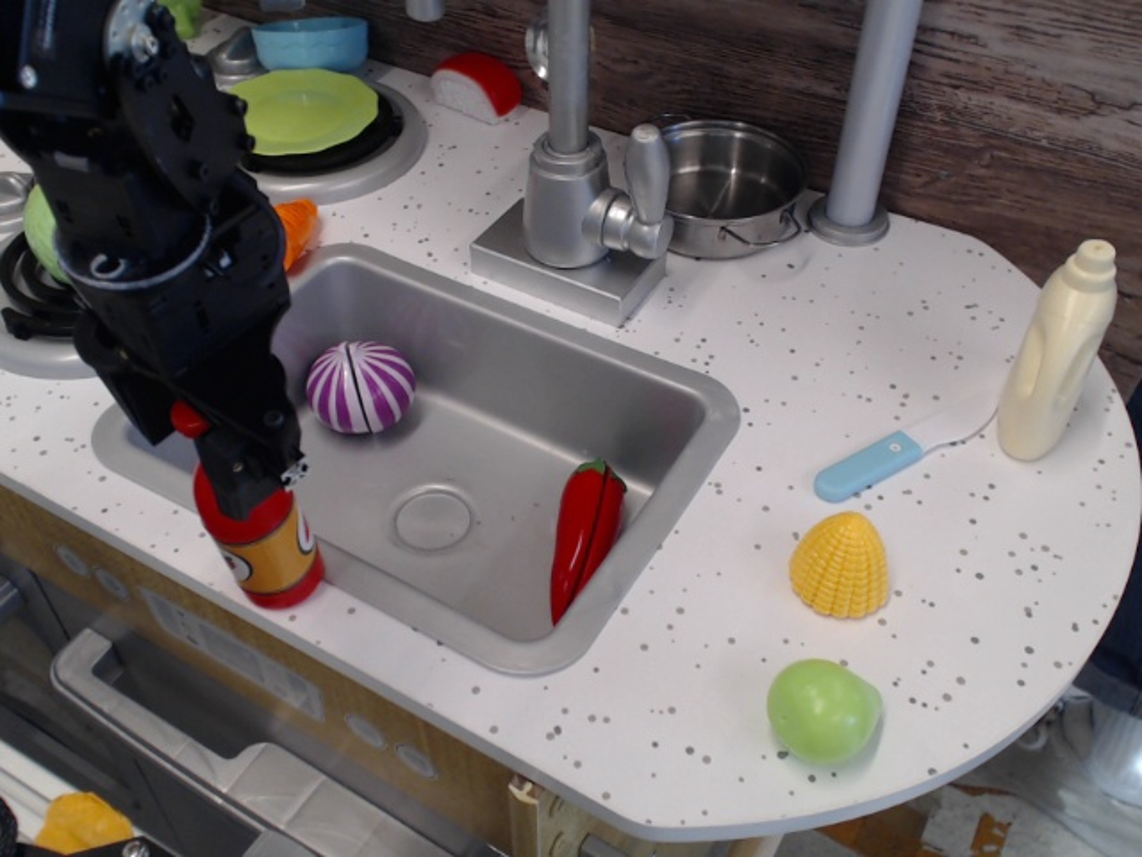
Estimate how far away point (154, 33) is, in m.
0.23
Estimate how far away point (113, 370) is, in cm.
34.9
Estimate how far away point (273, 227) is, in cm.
30.6
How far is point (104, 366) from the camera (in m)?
0.34
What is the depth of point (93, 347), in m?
0.34
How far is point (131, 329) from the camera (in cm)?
30.4
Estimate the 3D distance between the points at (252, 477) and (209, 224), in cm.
8.4
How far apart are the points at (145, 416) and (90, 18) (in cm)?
18.9
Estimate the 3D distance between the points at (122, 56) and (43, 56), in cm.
2.4
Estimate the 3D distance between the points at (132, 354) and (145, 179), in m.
0.08
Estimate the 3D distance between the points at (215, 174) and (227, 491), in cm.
10.7
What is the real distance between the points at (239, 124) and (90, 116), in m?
0.06
